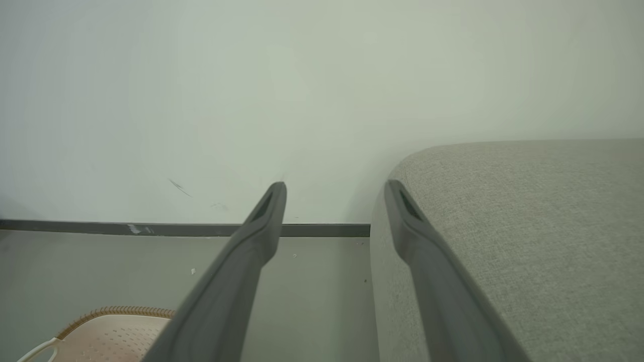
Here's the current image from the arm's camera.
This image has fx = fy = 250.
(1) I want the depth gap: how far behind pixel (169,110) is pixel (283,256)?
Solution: 5.6in
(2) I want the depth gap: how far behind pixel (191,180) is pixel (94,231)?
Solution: 5.4in
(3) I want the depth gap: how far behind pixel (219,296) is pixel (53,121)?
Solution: 17.5in
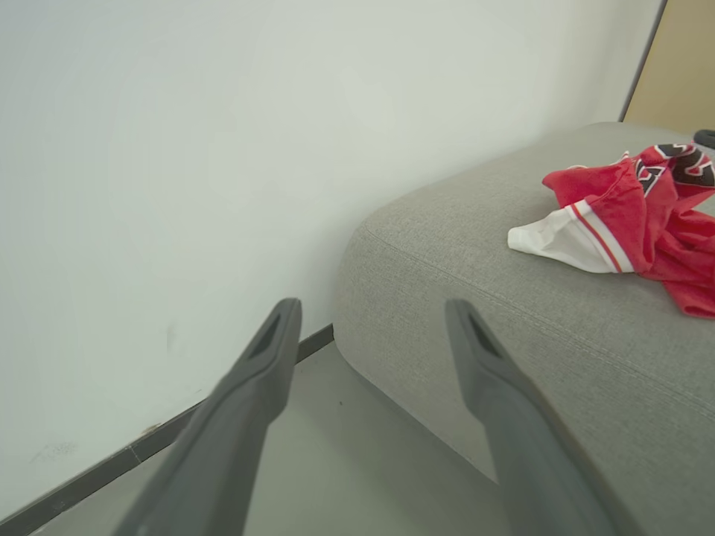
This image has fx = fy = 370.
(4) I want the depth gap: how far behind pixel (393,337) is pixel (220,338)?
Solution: 4.4in
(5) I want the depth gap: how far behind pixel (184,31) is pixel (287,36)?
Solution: 2.4in
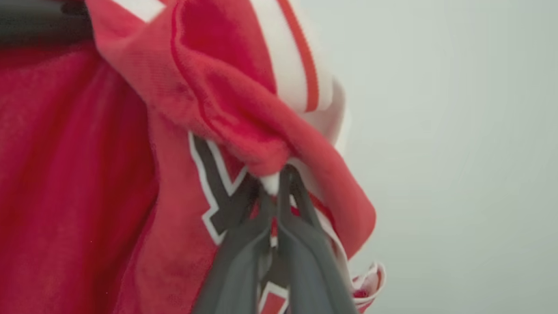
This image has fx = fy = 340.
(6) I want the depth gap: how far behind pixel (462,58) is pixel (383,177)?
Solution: 3.0in
